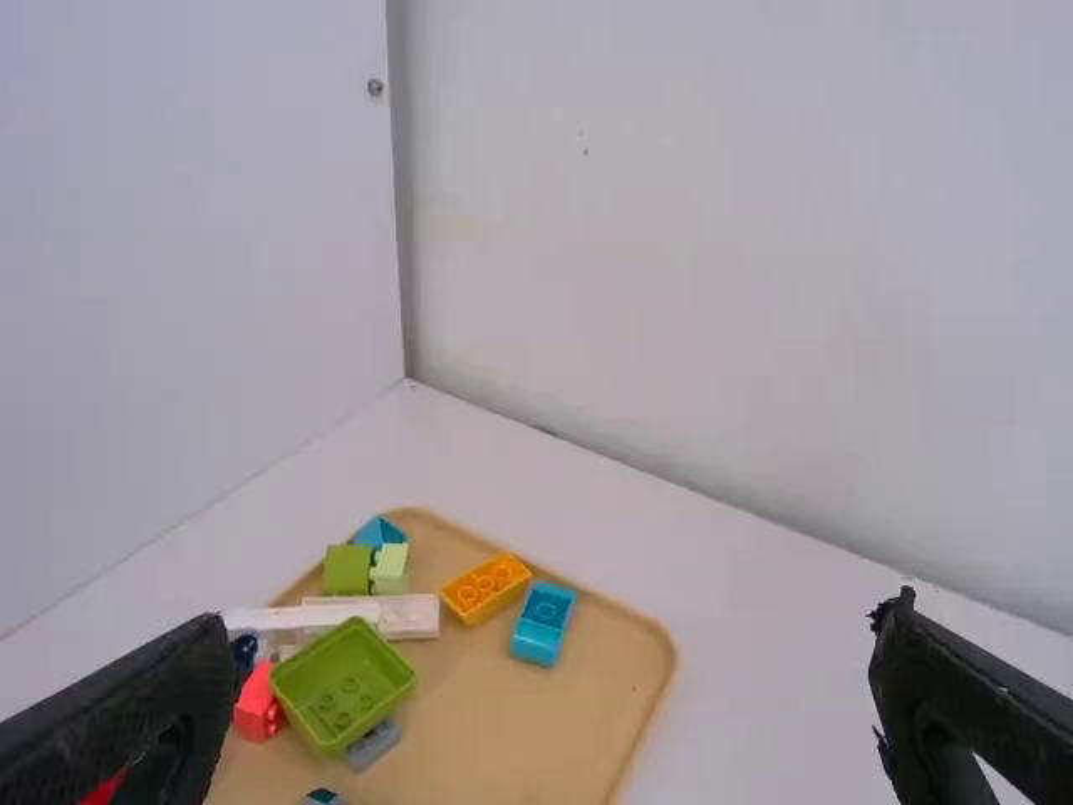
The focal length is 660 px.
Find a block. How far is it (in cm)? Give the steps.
Pixel: (545, 616)
Edge pixels: (531, 661), (554, 585)
Size in the image = √((554 - 531)² + (661 - 585)²) = 79 px
Physical size ≈ 5.7 cm
Depth = focal length · physical size / size in the image = 660 · 5.7 / 79 = 47.6 cm
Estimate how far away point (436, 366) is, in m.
0.767
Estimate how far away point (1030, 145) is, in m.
0.416
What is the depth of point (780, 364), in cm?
56.1
